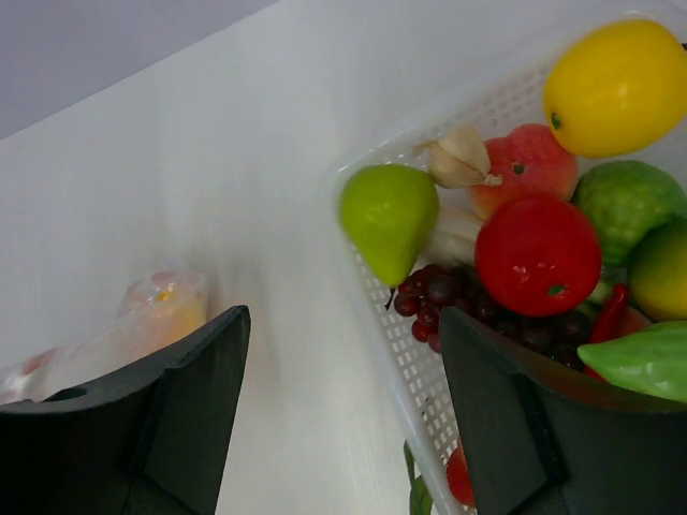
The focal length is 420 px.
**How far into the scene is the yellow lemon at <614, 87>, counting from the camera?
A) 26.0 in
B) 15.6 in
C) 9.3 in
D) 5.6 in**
C) 9.3 in

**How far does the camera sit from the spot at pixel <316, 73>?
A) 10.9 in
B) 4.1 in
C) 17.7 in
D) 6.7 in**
C) 17.7 in

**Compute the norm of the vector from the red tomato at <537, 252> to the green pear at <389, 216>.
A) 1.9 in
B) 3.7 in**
B) 3.7 in

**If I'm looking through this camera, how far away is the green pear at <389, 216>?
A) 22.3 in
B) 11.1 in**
B) 11.1 in

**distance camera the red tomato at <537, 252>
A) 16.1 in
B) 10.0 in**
B) 10.0 in

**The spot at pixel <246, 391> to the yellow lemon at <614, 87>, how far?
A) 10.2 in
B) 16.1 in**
B) 16.1 in

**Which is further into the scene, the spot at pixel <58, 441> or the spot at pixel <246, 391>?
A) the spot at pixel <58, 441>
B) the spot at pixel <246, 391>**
B) the spot at pixel <246, 391>

